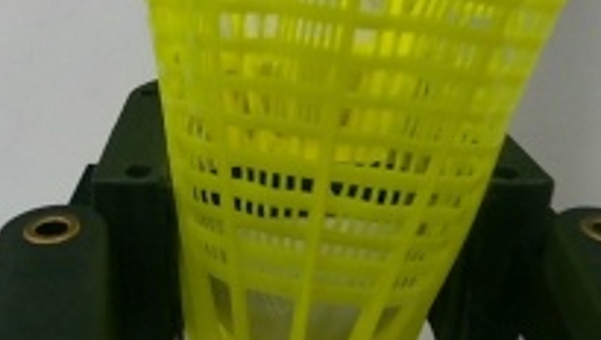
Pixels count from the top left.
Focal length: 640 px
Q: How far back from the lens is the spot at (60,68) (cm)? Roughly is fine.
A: Looks like 27 centimeters.
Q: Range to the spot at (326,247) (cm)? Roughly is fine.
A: Around 8 centimeters.
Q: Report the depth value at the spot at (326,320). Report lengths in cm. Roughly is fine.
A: It's roughly 8 centimeters from the lens.
